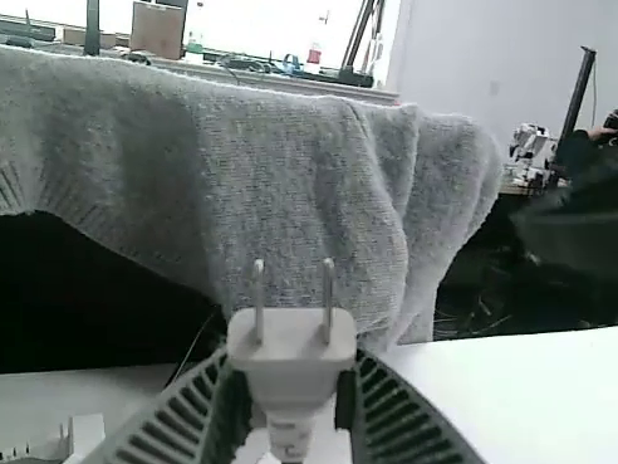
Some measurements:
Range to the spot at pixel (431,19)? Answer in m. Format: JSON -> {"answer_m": 2.519}
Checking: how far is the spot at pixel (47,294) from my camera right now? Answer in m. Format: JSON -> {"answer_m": 0.432}
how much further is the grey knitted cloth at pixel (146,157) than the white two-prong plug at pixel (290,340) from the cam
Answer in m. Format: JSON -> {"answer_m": 0.248}
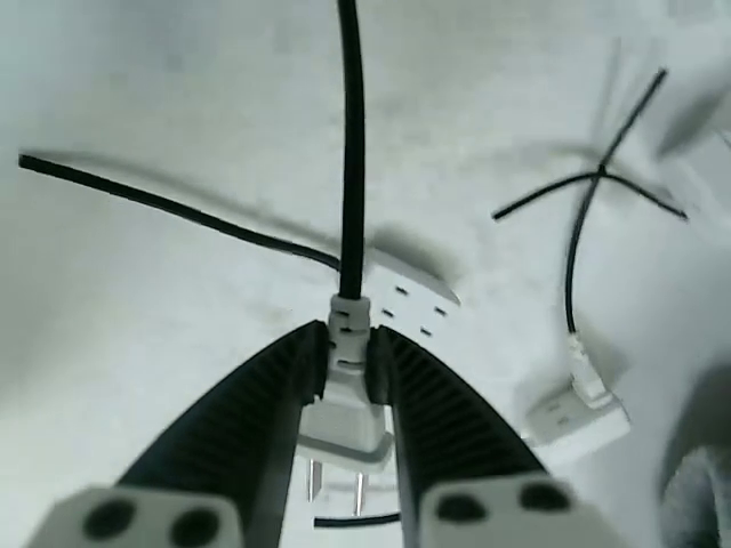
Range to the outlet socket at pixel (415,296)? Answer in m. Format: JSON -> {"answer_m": 0.245}
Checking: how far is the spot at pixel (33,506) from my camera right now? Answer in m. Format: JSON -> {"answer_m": 0.262}
